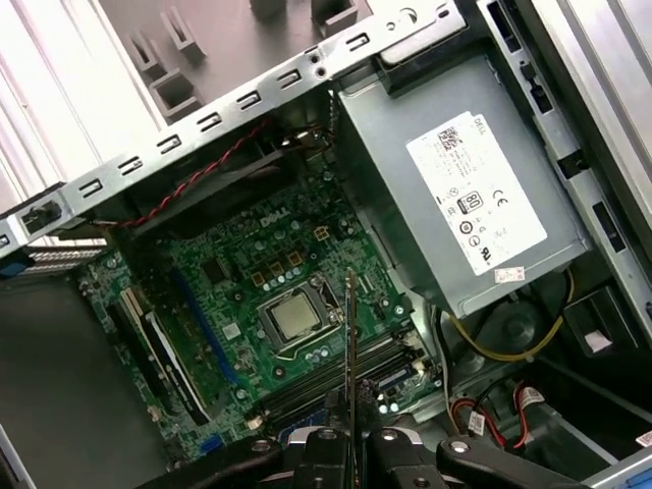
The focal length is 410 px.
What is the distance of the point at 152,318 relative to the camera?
28.4 centimetres

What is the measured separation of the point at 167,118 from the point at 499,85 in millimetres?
250

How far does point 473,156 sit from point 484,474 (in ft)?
0.51

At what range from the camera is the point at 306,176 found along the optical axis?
1.149 ft

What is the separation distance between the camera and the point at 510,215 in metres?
0.21

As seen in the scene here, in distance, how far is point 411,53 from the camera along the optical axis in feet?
0.64

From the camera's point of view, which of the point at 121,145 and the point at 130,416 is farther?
the point at 121,145

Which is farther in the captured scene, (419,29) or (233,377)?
(233,377)

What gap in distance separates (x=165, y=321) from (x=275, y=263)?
10.0cm

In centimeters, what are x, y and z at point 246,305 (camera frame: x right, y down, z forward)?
(-6.8, 4.8, 35.3)

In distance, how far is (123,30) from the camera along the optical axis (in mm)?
356

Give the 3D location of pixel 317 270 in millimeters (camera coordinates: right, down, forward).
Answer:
(-6, 18, 350)

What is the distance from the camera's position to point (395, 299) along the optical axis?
35.2 cm

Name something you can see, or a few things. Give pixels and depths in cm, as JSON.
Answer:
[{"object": "silver processor", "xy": [295, 321], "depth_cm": 34.7}]

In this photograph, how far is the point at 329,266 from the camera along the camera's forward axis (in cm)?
35.1

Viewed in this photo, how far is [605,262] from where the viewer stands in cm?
20.2

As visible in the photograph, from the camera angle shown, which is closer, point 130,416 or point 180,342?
point 180,342

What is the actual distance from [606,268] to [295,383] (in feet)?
0.81
